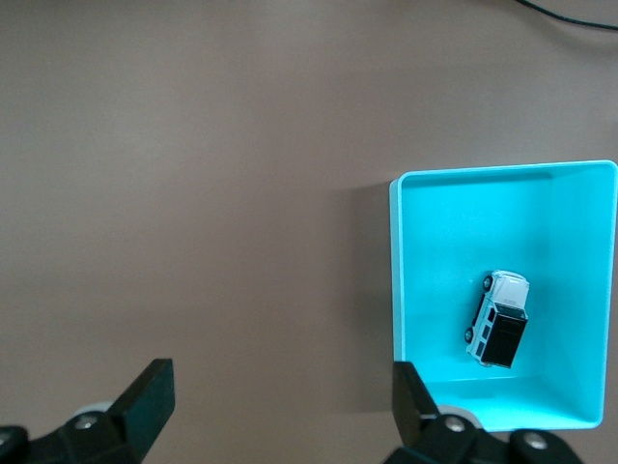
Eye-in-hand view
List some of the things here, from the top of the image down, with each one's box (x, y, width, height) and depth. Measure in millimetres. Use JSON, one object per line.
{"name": "blue plastic bin", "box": [390, 160, 227, 271], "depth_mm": 513}
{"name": "white toy car", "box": [464, 271, 65, 97], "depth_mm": 484}

